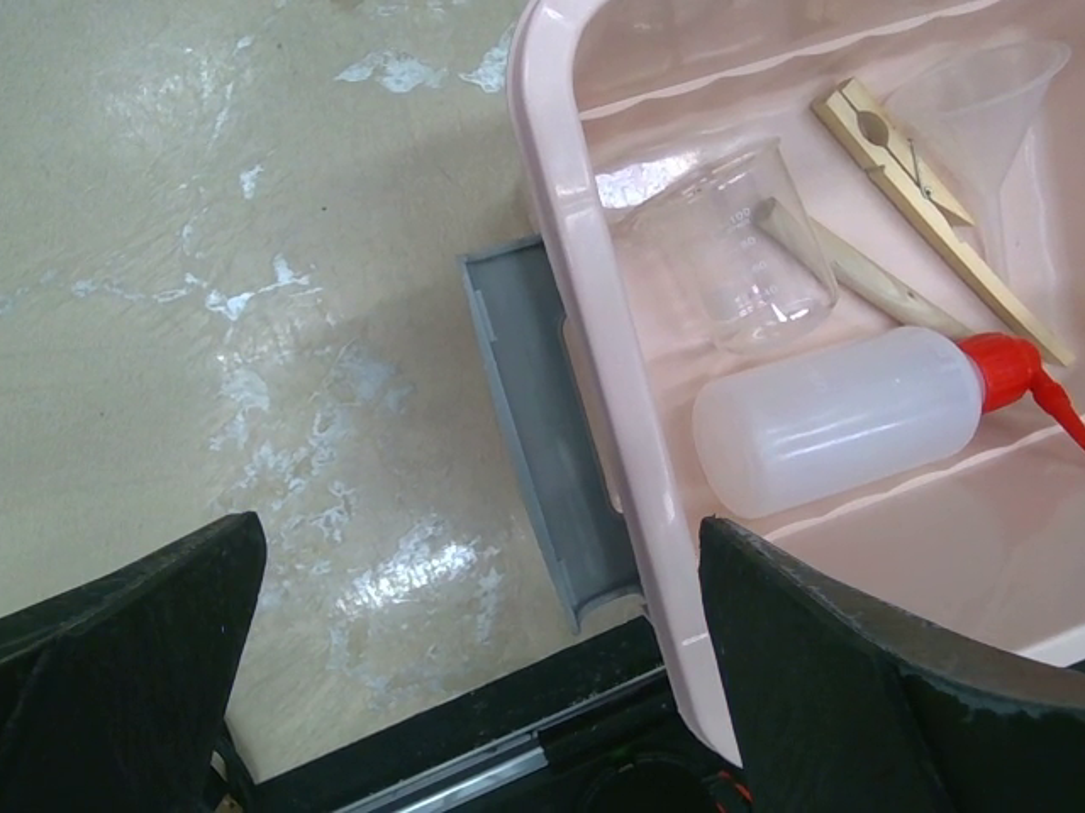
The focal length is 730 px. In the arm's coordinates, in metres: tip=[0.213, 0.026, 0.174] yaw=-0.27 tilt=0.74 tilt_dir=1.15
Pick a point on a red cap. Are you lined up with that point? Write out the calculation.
Red cap: at (1006, 359)
Where the gripper would land if lowered straight down: (442, 423)
Offset right in the image ≈ 0.236 m
Offset up in the image ≈ 0.030 m
Image right, in the arm's axes = (cos(yaw), sin(yaw)) = (cos(-0.27), sin(-0.27)) = (0.964, -0.267)
Image up, in the arm's axes = (-sin(yaw), cos(yaw)) = (0.267, 0.964)
Move = offset right × image right + offset up × image up = 0.236 × (0.964, -0.267) + 0.030 × (0.267, 0.964) = (0.236, -0.034) m
New position = tip + move = (0.213, 0.026) + (0.236, -0.034) = (0.449, -0.008) m
Distance to move = √(0.236² + (-0.034)²) = 0.238 m
Lined up (within 0.02 m)? 0.238 ≥ 0.02, so no
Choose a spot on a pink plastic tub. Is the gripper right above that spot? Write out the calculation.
Pink plastic tub: at (1051, 554)
Where the gripper would land if lowered straight down: (442, 423)
Offset right in the image ≈ 0.200 m
Offset up in the image ≈ -0.033 m
Image right, in the arm's axes = (cos(yaw), sin(yaw)) = (cos(-0.27), sin(-0.27)) = (0.964, -0.267)
Image up, in the arm's axes = (-sin(yaw), cos(yaw)) = (0.267, 0.964)
Move = offset right × image right + offset up × image up = 0.200 × (0.964, -0.267) + (-0.033) × (0.267, 0.964) = (0.184, -0.085) m
New position = tip + move = (0.213, 0.026) + (0.184, -0.085) = (0.397, -0.059) m
Distance to move = √(0.184² + (-0.085)²) = 0.203 m
Lined up (within 0.02 m)? 0.203 ≥ 0.02, so no
